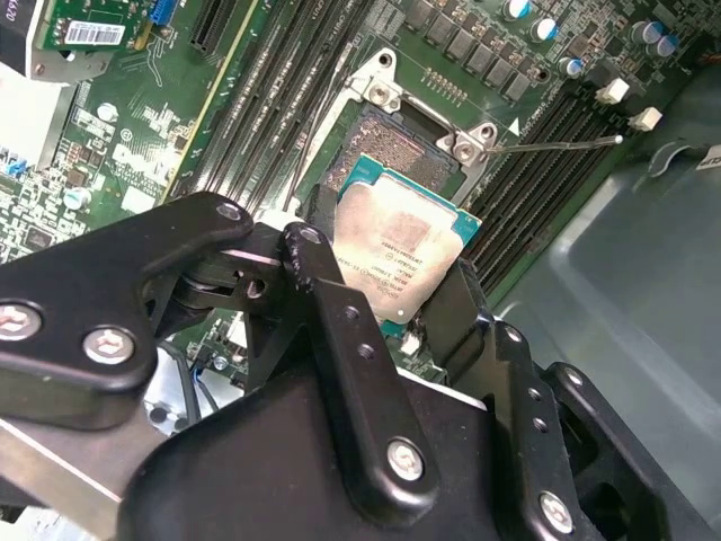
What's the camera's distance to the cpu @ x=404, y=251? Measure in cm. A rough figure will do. 14 cm
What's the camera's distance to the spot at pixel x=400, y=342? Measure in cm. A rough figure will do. 24 cm
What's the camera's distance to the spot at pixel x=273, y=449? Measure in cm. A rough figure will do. 6 cm
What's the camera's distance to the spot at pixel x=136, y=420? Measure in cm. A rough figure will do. 6 cm
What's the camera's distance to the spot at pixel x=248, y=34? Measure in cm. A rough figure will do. 16 cm
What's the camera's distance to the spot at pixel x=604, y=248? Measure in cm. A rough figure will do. 20 cm
